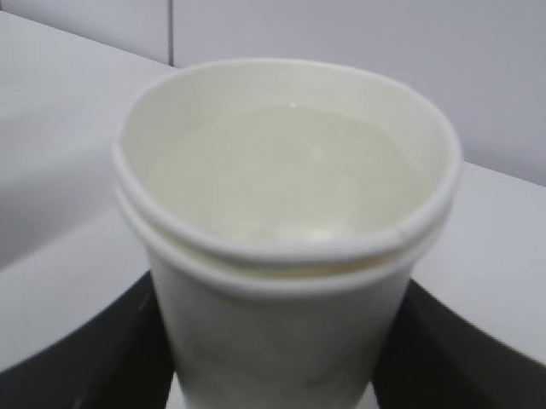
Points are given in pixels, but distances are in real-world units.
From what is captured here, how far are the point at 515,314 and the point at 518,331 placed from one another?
1.0 centimetres

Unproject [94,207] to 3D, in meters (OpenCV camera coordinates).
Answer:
(-0.105, 0.011, 0.244)

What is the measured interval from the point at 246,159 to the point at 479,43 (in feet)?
0.836

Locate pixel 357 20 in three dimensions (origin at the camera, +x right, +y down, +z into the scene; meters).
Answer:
(0.066, -0.135, 0.336)

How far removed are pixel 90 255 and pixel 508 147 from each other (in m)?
0.296

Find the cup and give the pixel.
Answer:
(282, 282)

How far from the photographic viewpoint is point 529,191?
28.7cm

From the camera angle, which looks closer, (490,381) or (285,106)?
(490,381)

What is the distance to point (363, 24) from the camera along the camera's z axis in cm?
33.5

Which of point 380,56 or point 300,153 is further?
point 380,56

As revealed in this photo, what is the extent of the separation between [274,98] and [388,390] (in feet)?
0.249

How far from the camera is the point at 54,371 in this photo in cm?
6.5

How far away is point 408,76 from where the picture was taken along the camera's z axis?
33.4 cm

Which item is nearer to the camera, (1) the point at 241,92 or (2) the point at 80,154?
(1) the point at 241,92

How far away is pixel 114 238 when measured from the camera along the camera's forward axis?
0.222m

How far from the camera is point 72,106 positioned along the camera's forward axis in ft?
1.177

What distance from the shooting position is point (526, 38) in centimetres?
28.0

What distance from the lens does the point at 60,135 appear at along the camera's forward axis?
0.315 meters
